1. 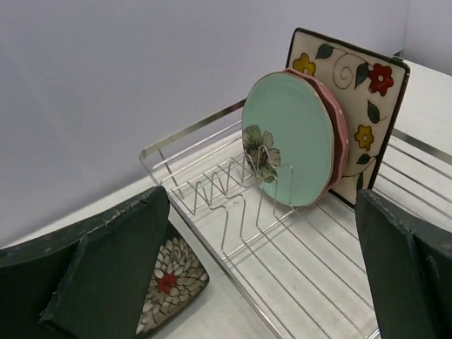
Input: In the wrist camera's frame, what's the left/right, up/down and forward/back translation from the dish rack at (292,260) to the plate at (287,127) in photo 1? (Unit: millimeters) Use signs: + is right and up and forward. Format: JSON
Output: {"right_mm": -6, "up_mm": 187, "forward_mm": 27}
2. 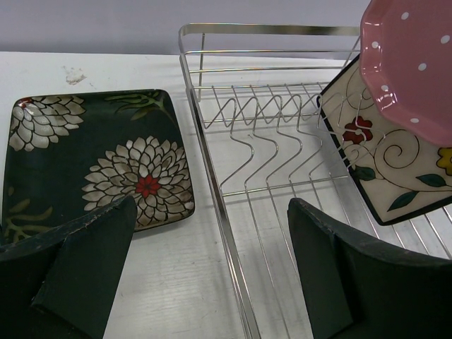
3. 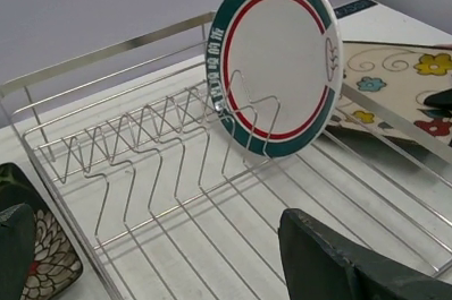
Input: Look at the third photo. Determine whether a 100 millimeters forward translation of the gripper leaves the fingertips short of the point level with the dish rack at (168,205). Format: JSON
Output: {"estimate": true}
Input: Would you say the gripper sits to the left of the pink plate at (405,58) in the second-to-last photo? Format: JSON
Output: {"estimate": true}
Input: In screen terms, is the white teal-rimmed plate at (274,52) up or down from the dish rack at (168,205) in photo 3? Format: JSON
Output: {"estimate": "up"}
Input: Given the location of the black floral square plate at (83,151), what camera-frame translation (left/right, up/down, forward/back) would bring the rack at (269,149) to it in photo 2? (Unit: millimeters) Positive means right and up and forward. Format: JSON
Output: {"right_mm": -237, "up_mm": -6, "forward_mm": -62}
